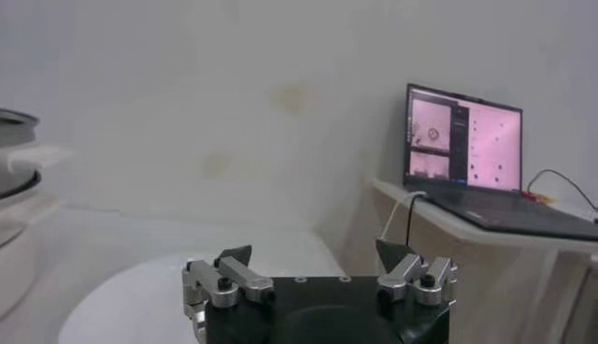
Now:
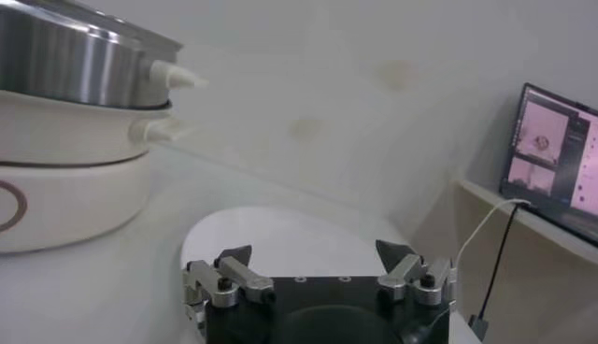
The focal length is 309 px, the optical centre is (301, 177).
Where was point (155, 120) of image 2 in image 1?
[14, 205]
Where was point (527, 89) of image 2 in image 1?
[410, 88]
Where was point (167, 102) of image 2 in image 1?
[34, 178]
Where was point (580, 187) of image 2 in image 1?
[472, 166]
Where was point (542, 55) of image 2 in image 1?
[417, 56]
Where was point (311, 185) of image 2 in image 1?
[234, 215]
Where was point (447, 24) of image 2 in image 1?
[327, 43]
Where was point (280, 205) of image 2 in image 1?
[198, 244]
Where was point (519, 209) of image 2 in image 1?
[415, 202]
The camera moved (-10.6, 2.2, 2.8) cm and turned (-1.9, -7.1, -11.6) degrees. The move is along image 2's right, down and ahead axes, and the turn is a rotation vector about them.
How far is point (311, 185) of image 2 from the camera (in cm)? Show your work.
In image 1: (234, 215)
Lens distortion: small
Without the rotation = (234, 215) rotated by (1.9, 7.1, 11.6) degrees = (268, 194)
Shift in x = 268 - 311 = -43 px
Pixels from centre = 268 - 301 = -33 px
Depth = (focal length · move right - pixels from centre · move ahead) / shift = (309 · (-10.6) - (-33) · 2.8) / (-43) = (-3275.4 - (-92.4)) / (-43) = -3183 / (-43) = 74.0 cm
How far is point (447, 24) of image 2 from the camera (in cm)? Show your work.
In image 1: (327, 43)
Lens distortion: small
Without the rotation = (327, 43) rotated by (1.9, 7.1, 11.6) degrees = (395, 40)
Shift in x = 395 - 447 = -52 px
Pixels from centre = 395 - 301 = 94 px
Depth = (focal length · move right - pixels from centre · move ahead) / shift = (309 · (-10.6) - 94 · 2.8) / (-52) = (-3275.4 - 263.2) / (-52) = -3538.6 / (-52) = 68.0 cm
